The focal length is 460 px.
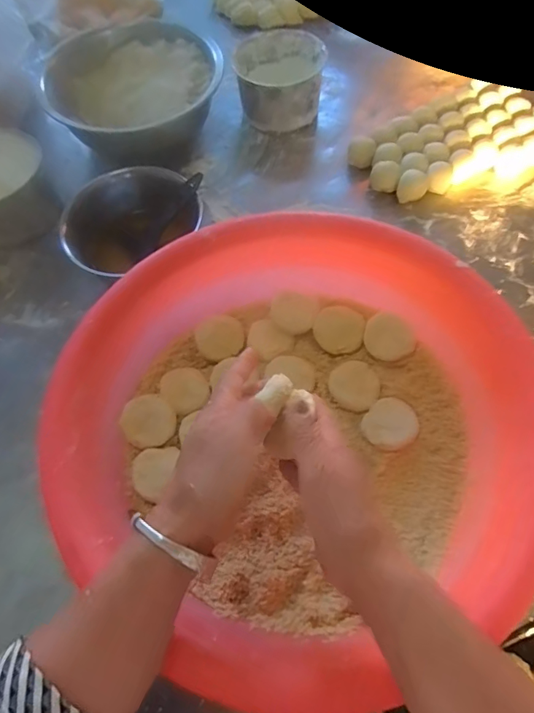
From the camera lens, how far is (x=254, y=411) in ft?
1.07

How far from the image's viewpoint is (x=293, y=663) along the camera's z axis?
0.33 metres

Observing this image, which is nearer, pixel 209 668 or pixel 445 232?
pixel 209 668

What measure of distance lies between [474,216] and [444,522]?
1.498 ft

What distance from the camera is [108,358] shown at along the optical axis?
1.476ft

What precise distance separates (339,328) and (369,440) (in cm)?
13.0

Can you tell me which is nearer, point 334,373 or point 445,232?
point 334,373

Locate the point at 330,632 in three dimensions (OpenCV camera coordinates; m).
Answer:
(0.054, 0.235, 0.389)

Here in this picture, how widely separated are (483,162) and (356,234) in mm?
348

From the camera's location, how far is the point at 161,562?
0.28 metres

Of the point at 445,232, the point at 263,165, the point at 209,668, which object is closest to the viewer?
the point at 209,668

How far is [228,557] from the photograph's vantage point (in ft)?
1.45

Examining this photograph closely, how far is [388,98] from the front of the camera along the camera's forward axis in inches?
31.40

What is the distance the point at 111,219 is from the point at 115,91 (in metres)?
0.30

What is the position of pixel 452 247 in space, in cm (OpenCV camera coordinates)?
(26.6, -15.6, 65.3)

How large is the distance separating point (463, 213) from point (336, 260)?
11.29 inches

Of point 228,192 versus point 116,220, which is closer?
point 116,220

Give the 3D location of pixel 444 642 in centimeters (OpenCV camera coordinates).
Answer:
(9.6, 15.5, 24.7)

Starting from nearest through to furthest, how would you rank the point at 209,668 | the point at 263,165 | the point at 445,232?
the point at 209,668 → the point at 445,232 → the point at 263,165

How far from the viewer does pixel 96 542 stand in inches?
14.46

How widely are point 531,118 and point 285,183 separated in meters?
0.40

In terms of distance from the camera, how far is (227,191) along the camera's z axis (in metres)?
0.71

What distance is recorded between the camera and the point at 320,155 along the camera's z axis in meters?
0.75
